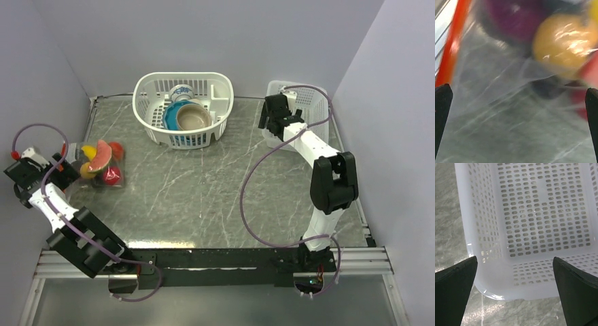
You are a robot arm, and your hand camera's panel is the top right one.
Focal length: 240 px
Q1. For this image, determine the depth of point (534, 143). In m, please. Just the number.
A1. 0.304

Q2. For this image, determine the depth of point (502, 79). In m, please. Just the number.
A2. 0.285

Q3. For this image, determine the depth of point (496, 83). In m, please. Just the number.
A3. 0.283

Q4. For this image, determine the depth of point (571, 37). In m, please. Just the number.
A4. 0.198

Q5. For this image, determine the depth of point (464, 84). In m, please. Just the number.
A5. 0.275

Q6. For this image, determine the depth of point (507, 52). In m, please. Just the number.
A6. 0.282

